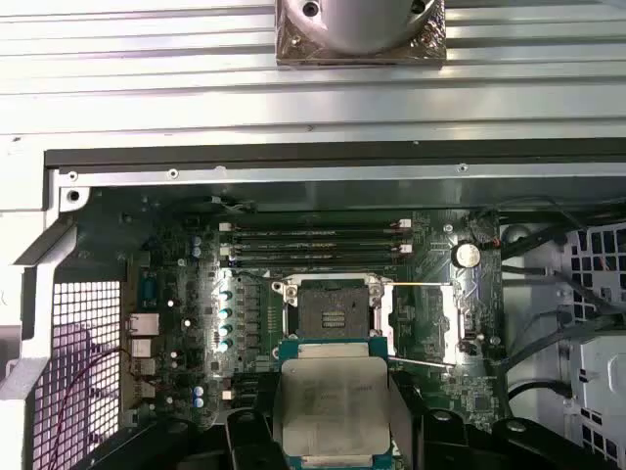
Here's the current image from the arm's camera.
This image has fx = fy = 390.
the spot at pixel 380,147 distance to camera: 184 millimeters
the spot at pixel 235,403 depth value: 306 millimeters
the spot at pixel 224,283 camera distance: 329 millimeters
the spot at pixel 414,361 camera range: 320 millimeters
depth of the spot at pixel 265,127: 364 millimeters
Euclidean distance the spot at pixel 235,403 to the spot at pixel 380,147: 231 millimeters
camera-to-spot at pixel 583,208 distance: 322 millimeters
